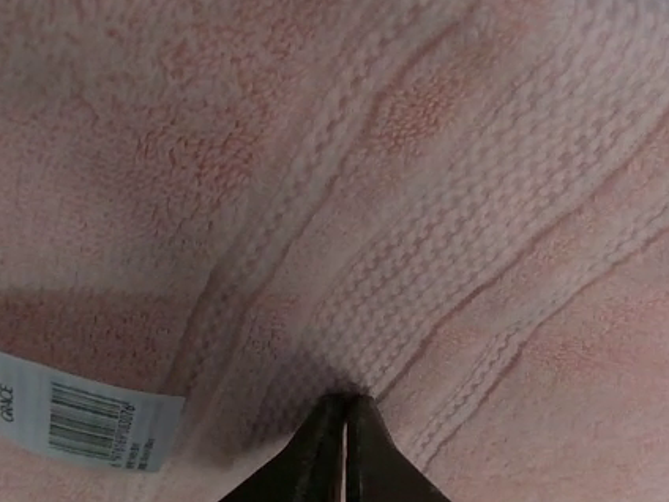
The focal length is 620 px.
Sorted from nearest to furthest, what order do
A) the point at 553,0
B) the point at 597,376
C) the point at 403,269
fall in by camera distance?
the point at 553,0, the point at 403,269, the point at 597,376

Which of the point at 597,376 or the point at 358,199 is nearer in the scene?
the point at 358,199

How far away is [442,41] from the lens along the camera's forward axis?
0.105 meters

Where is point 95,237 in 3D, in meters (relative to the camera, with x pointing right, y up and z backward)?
(-0.045, 0.002, -0.122)

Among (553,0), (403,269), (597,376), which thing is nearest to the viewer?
(553,0)

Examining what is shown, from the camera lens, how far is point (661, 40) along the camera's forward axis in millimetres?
112

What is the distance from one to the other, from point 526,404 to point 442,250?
0.055m

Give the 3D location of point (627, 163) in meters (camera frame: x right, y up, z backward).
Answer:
(0.060, 0.018, -0.123)

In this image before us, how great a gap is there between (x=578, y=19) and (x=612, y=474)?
13.0 centimetres

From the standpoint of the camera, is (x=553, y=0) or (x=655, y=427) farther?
(x=655, y=427)

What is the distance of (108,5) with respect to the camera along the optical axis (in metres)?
0.095

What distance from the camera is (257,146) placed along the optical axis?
0.112 m

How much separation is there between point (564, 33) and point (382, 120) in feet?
0.114

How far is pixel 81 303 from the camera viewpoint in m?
0.130

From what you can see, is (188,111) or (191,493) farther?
(191,493)

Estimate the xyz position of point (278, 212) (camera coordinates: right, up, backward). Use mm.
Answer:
(-10, 7, -118)

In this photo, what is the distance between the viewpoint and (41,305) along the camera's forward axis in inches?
5.09

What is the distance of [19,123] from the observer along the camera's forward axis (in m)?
0.110

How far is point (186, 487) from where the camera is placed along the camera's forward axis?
15.2cm

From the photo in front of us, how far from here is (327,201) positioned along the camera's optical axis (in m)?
0.118

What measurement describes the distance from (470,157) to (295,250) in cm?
3.8

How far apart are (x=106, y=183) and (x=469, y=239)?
0.070 m

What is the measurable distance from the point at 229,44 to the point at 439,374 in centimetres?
8.5
